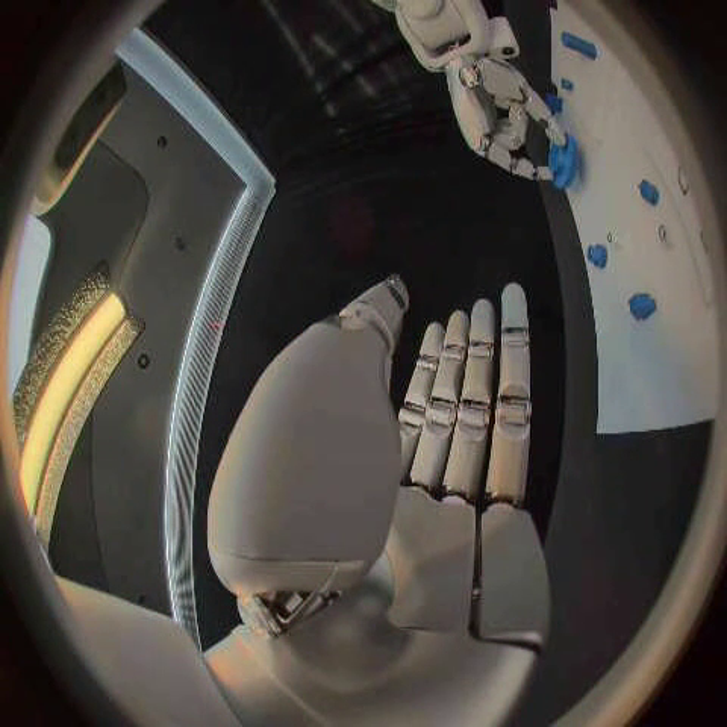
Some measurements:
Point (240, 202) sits 1.29 m from the camera.
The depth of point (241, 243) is 1.27 m.
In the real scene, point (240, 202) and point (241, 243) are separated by 0.35 m, point to point.
